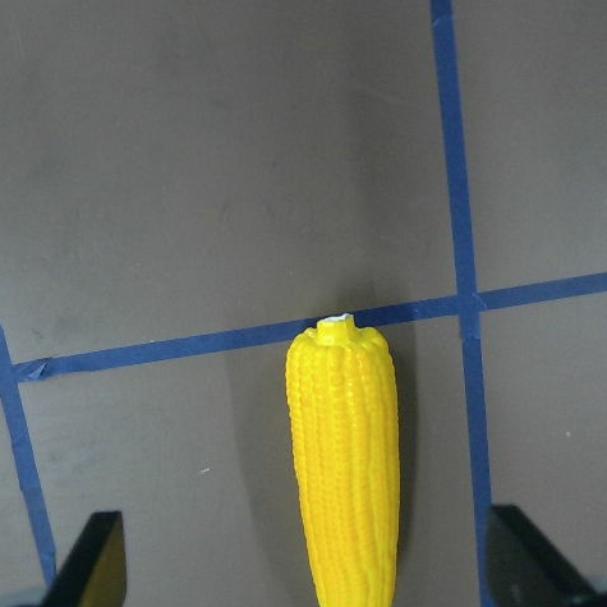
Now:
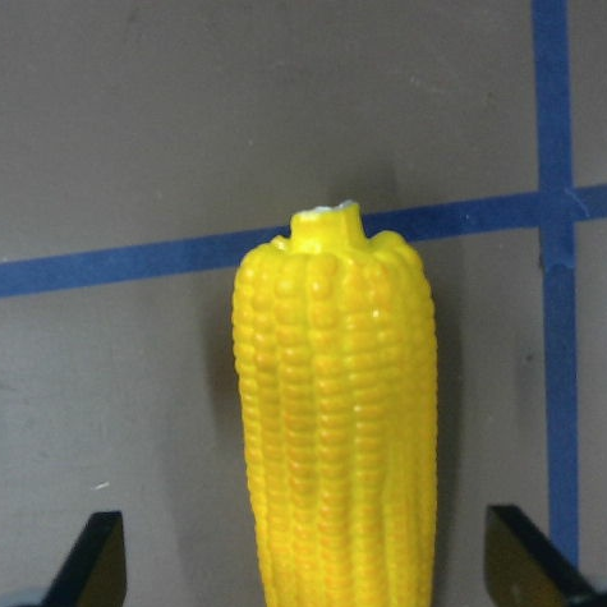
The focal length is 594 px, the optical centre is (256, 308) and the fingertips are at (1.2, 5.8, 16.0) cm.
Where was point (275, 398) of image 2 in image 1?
[311, 419]
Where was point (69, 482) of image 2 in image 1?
[185, 469]
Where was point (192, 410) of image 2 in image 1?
[257, 425]
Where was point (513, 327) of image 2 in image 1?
[445, 374]
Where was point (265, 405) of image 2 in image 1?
[306, 423]
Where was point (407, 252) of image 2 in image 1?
[378, 340]
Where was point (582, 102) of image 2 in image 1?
[481, 243]
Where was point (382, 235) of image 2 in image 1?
[366, 330]
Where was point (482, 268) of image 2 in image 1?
[426, 340]
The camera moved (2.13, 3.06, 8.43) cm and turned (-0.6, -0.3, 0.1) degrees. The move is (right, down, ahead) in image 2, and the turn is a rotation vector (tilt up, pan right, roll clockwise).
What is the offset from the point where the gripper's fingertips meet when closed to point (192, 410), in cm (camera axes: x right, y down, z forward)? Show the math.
Same point in image 1: (257, 425)
Lens distortion: small
Corrected for the turn = (257, 425) rotated by (0.6, 0.3, -0.1) degrees = (260, 419)
Shift in x = 260 - 192 = 68 px
Pixels from centre = 260 - 256 = 4 px
Depth = (focal length * move right - pixels from centre * move ahead) / shift = (594 * 2.13 - 4 * 8.43) / 68 = (1265.22 - 33.72) / 68 = 1231.5 / 68 = 18.1 cm
Right of the camera = (x - centre x) * depth / focal length = (192 - 256) * 18.1 / 594 = -2.0 cm
Down from the camera = (y - centre y) * depth / focal length = (410 - 308) * 18.1 / 594 = 3.1 cm
Offset = (right, down, depth) - fingertips = (-2.0, 3.1, 18.1) - (1.2, 5.8, 16.0) = (-3.2, -2.7, 2.1) cm
Between the fingers? no
